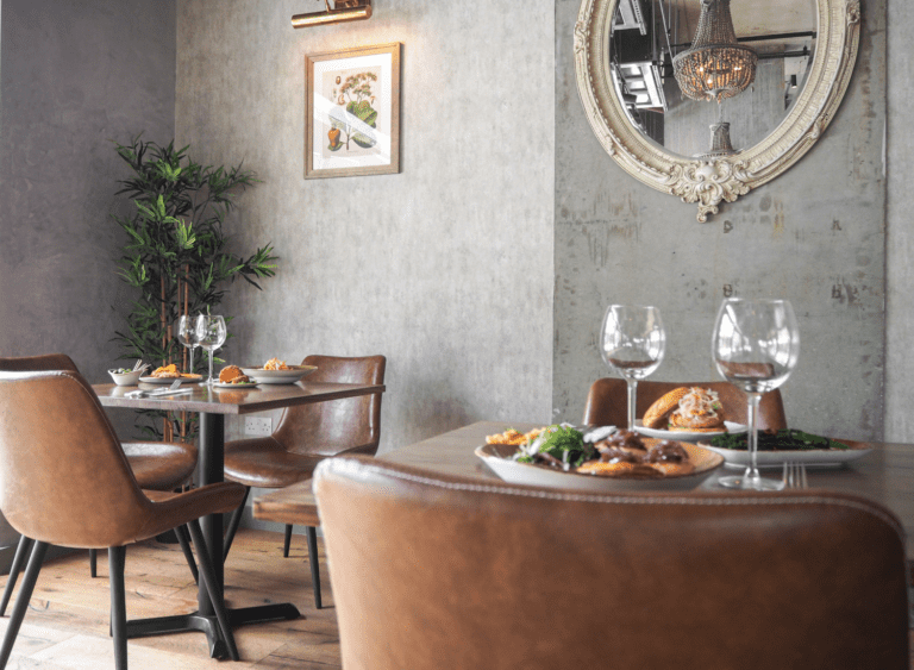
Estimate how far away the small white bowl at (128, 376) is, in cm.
242.2
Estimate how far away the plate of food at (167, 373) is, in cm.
249.0
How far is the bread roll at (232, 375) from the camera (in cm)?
244.1
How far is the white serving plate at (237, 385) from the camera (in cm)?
241.0
